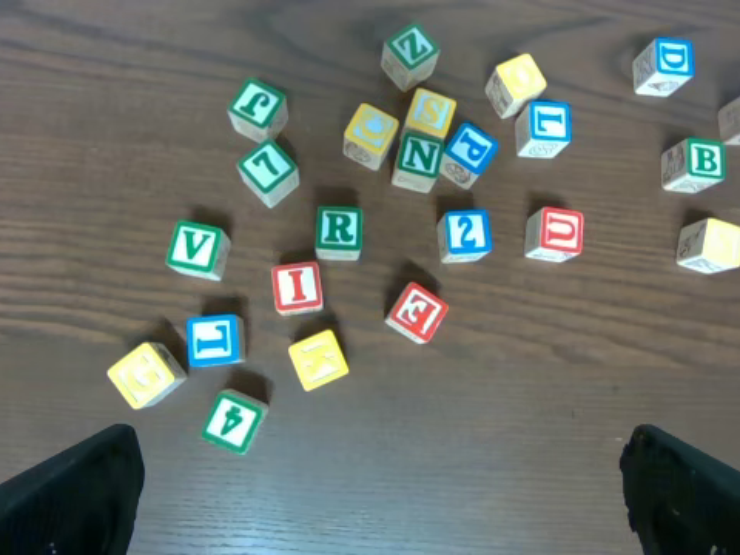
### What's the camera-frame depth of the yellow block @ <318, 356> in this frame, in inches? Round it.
~12 in.

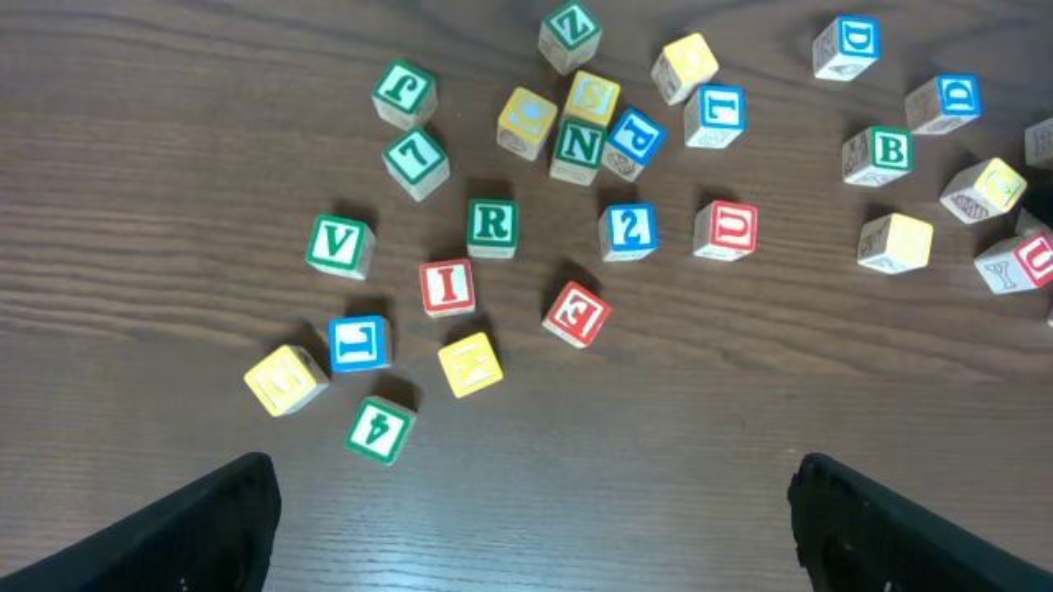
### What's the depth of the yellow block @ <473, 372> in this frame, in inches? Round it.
~12 in.

